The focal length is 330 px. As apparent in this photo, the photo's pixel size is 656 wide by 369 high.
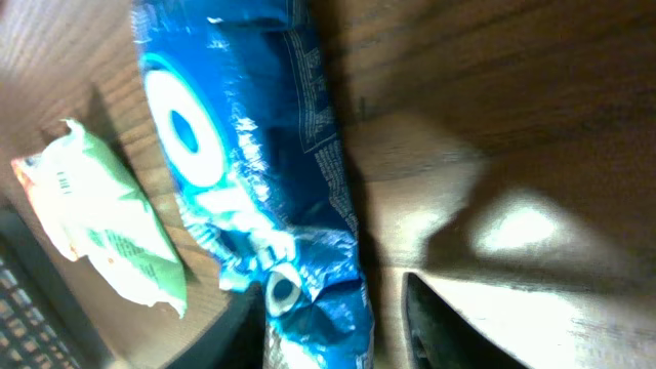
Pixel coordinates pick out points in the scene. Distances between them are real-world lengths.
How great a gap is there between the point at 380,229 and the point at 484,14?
0.063 m

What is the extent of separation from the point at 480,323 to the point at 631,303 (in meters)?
0.036

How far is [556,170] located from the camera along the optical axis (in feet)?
0.228

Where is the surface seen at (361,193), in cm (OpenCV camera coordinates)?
(1.1, 0.3, 10.3)

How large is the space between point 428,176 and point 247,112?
0.049 meters

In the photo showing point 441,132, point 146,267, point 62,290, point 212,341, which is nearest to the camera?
point 212,341

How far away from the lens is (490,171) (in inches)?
3.06

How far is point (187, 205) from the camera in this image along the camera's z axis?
96 mm

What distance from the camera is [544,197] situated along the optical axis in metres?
0.073

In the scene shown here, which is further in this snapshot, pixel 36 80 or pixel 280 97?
pixel 36 80

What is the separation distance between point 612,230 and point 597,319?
0.025 m

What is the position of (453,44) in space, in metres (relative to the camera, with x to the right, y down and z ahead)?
(0.027, -0.030, 0.071)

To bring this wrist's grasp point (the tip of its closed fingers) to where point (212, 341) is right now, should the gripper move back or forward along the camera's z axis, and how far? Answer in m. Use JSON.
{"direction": "back", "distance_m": 0.035}

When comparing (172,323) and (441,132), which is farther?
(172,323)

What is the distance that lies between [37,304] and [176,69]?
644 mm

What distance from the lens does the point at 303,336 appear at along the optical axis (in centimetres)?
9.9

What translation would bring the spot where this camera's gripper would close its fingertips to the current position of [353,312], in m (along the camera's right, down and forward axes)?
(0.009, 0.004, 0.004)

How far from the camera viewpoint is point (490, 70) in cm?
6.9

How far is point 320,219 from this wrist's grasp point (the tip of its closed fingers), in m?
0.026

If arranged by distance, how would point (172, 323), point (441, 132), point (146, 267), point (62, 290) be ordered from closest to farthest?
point (441, 132) < point (146, 267) < point (172, 323) < point (62, 290)

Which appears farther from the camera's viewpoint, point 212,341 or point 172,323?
point 172,323

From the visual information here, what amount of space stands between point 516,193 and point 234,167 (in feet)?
0.216

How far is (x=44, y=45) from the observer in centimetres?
18.6

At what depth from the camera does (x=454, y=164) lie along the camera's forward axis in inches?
3.22

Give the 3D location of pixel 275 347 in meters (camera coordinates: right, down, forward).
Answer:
(-0.016, 0.052, 0.104)

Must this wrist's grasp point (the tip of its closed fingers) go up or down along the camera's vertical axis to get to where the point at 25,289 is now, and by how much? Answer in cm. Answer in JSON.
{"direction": "down", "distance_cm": 12.7}

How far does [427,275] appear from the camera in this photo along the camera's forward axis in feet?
0.333
